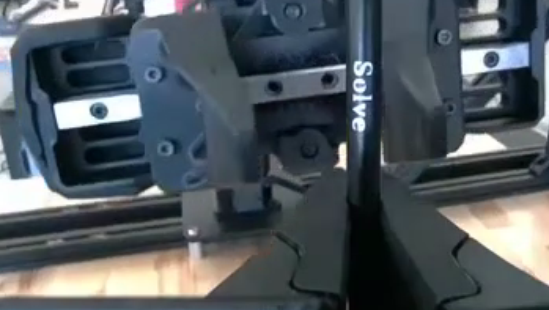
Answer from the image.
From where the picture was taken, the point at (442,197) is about 535 millimetres away.
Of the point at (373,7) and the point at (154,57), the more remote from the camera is the point at (154,57).
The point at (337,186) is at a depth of 96 millimetres.
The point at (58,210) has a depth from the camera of 536 millimetres.
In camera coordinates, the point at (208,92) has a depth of 133 millimetres.
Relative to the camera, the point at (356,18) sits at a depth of 83 millimetres.
